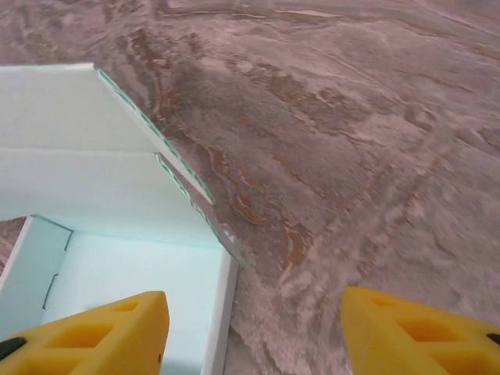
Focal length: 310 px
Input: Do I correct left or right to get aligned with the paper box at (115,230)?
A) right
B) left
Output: B
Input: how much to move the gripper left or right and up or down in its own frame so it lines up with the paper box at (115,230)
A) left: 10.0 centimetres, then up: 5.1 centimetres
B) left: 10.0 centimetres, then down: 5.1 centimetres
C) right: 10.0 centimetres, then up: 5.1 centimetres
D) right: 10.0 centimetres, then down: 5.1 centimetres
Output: B
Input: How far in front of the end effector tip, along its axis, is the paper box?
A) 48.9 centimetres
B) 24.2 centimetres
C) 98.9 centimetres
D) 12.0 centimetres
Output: D
